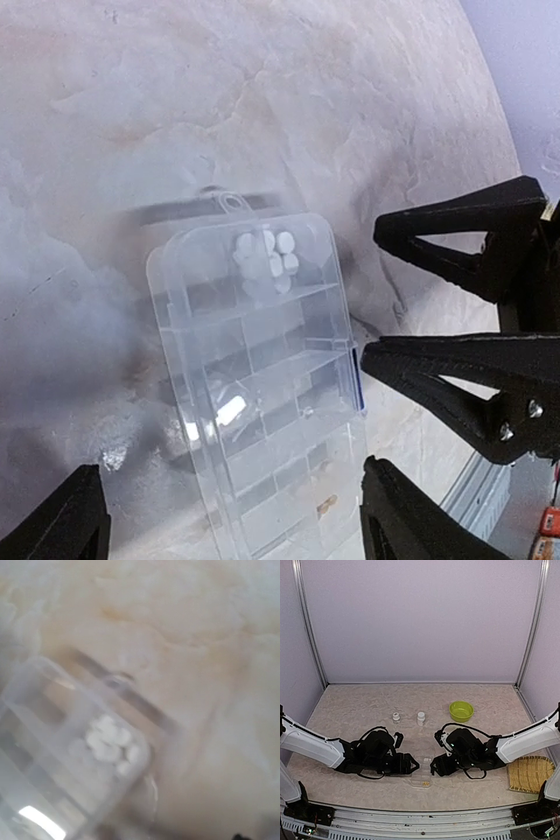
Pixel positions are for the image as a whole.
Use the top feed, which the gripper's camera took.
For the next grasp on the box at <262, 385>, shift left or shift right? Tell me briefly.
Looks like right.
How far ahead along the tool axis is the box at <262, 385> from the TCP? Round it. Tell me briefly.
Approx. 2 inches.
